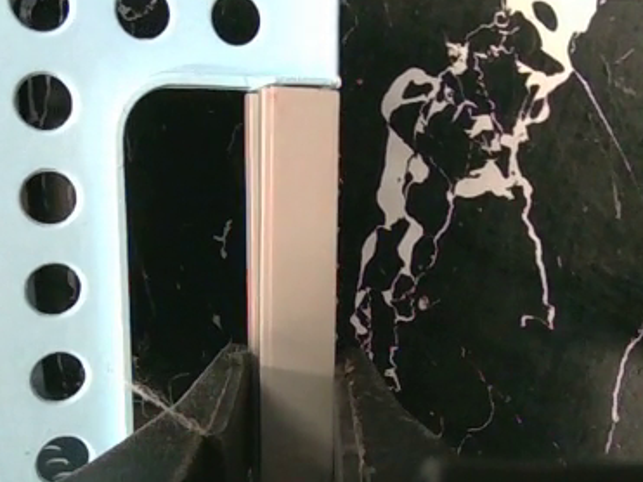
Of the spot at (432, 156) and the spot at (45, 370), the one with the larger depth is the spot at (432, 156).
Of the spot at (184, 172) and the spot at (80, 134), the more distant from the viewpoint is the spot at (184, 172).
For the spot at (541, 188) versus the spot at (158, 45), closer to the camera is the spot at (158, 45).
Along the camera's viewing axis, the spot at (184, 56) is 12.1 centimetres out.
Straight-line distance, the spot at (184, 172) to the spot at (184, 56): 18.4 centimetres.
